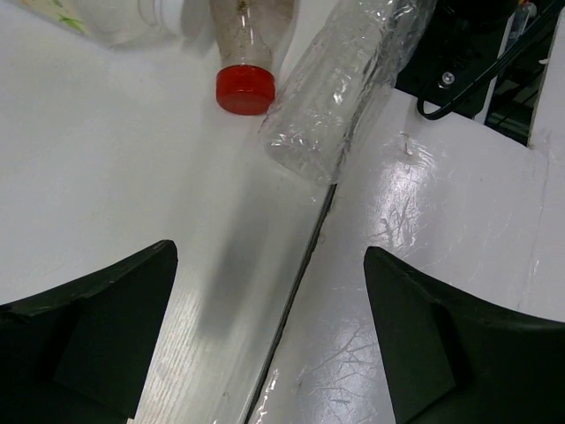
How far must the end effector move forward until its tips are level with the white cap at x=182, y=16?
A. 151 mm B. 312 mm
A
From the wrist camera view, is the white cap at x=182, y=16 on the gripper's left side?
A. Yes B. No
A
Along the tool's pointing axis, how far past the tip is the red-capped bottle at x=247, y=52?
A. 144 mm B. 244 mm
A
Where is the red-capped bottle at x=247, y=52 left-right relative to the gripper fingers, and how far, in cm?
1.8 cm to the left
